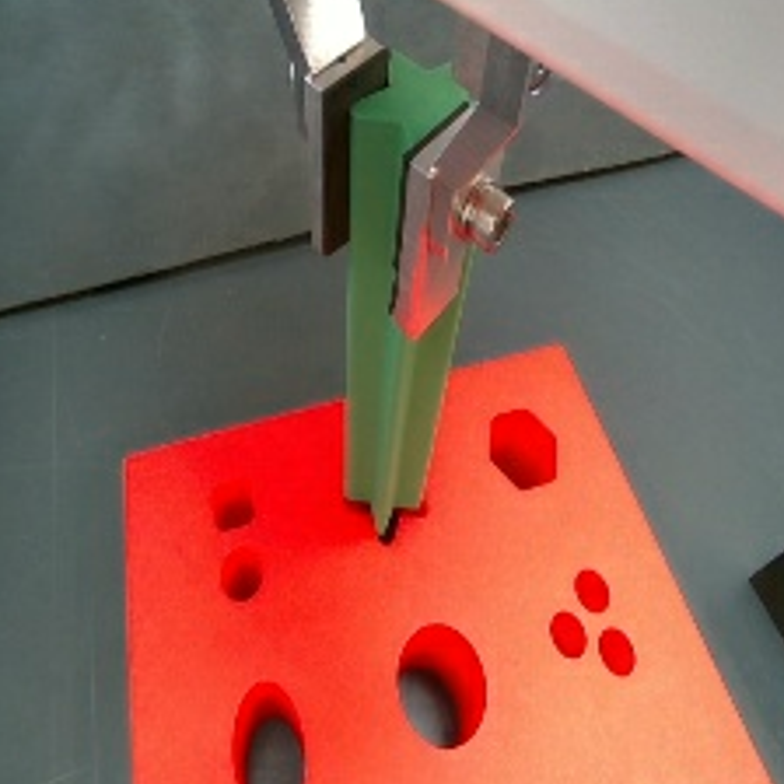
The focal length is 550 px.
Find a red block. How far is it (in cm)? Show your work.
Position in the image: (575, 666)
Endpoints: (127, 582), (673, 582)
Apparent size = 673 − 127 = 546 px
Actual size ≈ 23.6 cm
Depth = focal length × actual size ÷ apparent size = 550 × 23.6 ÷ 546 = 23.8 cm
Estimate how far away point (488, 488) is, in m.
0.257
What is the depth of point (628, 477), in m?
0.321
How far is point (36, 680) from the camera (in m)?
0.254
